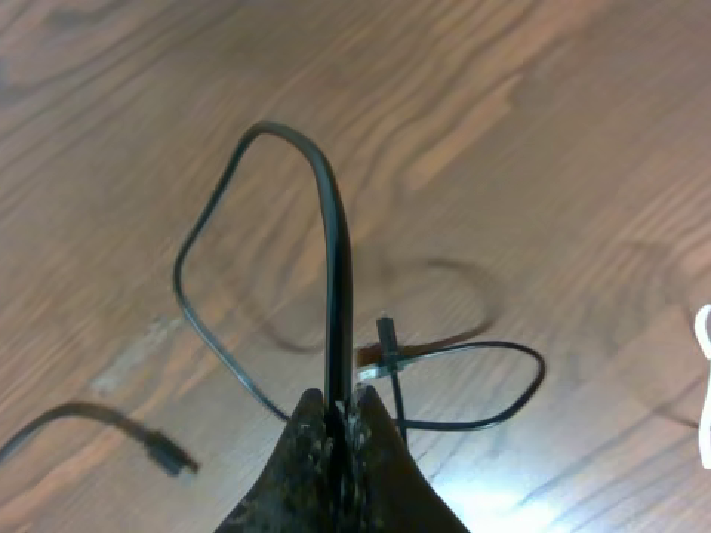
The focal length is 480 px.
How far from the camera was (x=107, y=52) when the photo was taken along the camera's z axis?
35.0 cm

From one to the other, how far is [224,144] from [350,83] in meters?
0.10

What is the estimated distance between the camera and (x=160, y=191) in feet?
1.14

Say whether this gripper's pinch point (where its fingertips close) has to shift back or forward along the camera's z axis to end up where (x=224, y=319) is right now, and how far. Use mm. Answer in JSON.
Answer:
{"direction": "forward", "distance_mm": 250}

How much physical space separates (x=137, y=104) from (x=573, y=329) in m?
0.36

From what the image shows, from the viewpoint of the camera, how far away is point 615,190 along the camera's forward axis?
0.35m

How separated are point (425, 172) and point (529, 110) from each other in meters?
0.09

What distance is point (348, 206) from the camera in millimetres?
348

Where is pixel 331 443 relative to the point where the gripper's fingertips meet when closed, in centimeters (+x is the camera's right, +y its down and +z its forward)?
(0.2, -0.7, -2.0)

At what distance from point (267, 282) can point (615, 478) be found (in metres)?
0.28

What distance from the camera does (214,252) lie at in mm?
346

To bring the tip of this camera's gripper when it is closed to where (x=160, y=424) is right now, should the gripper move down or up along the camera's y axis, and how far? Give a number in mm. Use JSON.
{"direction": "down", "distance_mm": 80}

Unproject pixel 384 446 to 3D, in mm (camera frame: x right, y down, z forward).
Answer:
(4, 28, 74)

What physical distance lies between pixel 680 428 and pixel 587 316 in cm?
10.1

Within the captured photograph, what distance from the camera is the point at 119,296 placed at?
0.34 meters

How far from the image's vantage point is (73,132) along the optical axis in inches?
13.68

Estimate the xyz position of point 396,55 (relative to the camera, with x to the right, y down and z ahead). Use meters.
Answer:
(0.030, -0.155, 0.353)

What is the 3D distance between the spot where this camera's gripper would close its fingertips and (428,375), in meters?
0.26

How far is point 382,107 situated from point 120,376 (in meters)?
0.28

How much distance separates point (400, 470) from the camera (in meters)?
0.07

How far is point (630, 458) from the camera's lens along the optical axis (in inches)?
13.64

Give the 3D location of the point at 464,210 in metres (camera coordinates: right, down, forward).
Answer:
(0.078, -0.040, 0.350)
